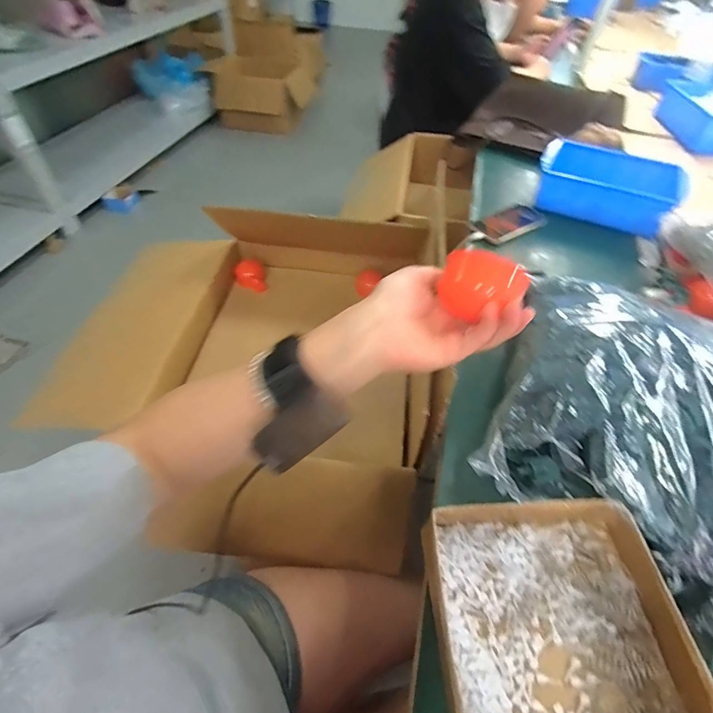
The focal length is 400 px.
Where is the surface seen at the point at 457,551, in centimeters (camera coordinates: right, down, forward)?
(9.3, 17.9, 37.1)

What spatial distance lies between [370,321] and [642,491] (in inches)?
12.20

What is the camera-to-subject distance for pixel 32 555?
0.684ft

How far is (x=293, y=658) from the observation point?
46.3cm

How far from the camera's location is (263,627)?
0.455m

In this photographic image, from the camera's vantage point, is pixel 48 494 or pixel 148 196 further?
pixel 148 196

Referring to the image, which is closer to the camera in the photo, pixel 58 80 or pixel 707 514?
pixel 707 514

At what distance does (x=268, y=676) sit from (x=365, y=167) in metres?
1.297

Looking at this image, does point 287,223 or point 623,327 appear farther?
point 287,223

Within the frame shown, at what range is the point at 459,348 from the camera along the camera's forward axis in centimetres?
29.1

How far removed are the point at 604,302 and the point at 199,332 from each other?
642mm

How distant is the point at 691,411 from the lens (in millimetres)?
397

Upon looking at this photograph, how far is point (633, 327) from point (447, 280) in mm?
292

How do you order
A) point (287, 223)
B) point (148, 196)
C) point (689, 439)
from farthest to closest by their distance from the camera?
point (148, 196)
point (287, 223)
point (689, 439)

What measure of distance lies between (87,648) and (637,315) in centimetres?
57.1

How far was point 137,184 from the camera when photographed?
2.092 m

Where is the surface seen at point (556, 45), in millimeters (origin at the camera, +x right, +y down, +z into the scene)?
(724, -1123, 1455)

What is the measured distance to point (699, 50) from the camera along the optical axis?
156.7cm

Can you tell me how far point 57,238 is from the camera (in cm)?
173.8

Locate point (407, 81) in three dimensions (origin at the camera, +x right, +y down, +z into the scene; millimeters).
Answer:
(161, -861, 1263)

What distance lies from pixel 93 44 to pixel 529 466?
2.496 meters

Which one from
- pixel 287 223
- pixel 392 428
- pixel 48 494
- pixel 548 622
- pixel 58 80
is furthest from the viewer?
pixel 58 80

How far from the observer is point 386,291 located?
0.290 meters
